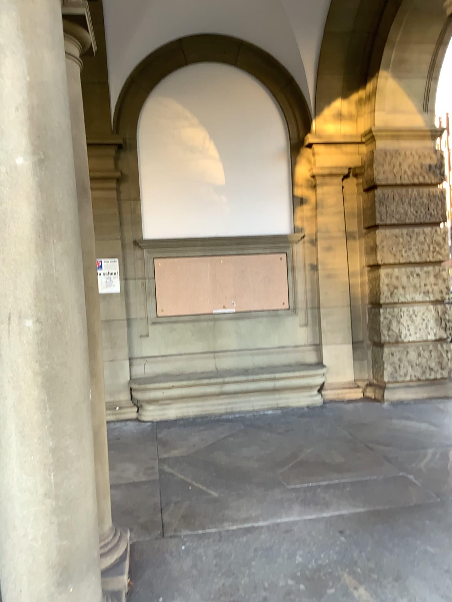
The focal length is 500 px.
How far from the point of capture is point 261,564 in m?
2.81

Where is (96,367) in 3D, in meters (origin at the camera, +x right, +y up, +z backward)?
(-0.71, -0.40, -2.74)

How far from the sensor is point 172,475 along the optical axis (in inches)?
162

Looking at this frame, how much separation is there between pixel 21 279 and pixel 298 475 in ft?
9.40

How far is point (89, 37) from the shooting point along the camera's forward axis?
9.34 ft

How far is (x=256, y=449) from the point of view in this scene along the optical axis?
4.62 meters

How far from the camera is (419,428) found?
496 cm

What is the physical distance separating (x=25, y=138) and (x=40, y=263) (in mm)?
502

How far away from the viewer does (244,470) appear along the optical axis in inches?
163

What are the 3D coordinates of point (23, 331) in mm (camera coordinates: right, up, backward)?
(-802, -148, -1984)

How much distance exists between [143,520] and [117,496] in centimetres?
45

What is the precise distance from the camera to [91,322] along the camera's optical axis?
269cm

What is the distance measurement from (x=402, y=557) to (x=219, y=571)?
103 centimetres

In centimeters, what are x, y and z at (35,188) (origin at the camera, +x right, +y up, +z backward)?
(-75, 42, -197)

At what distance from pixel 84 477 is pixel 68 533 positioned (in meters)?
0.22

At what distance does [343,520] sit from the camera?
10.7ft

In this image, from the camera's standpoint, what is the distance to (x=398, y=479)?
12.5 ft

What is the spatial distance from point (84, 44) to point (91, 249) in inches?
46.6
